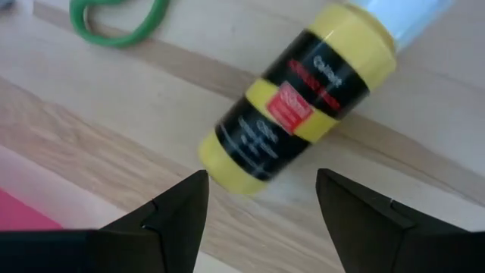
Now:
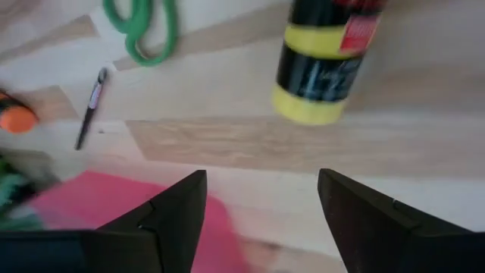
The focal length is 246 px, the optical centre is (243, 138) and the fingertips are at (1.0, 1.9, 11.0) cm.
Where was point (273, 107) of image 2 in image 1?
[198, 156]
